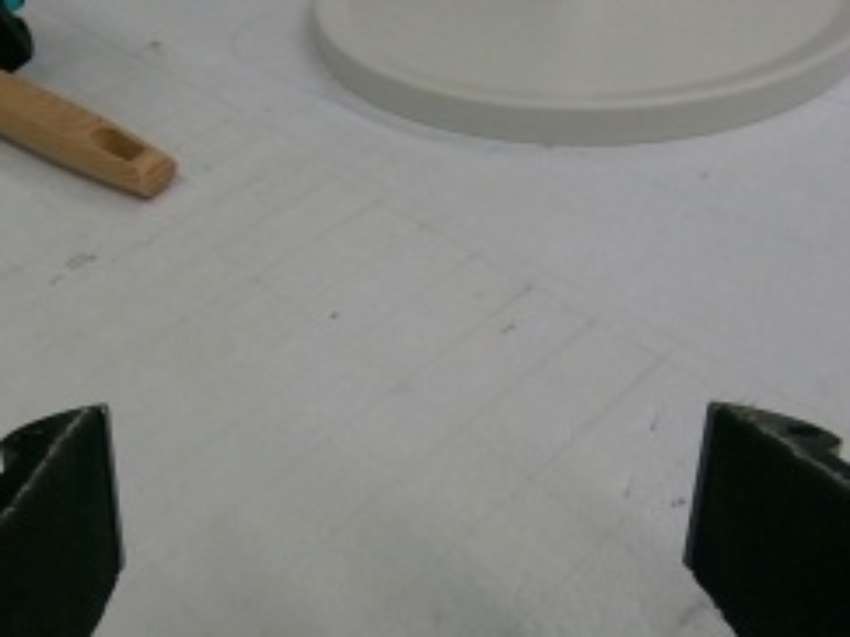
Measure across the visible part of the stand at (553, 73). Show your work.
Real size ≈ 17.2 cm
Edges: (330, 73), (848, 73)
Apparent size = 848 - 330 = 518 px
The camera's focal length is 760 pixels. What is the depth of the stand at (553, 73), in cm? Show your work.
Depth = focal length × real size / apparent size = 760 × 17.2 / 518 = 25.2 cm
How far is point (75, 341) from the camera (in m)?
0.205
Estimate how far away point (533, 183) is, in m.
0.228
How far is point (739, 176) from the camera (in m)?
0.219
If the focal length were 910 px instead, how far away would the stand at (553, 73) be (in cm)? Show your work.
Depth = focal length × real size / apparent size = 910 × 17.2 / 518 = 30.2 cm
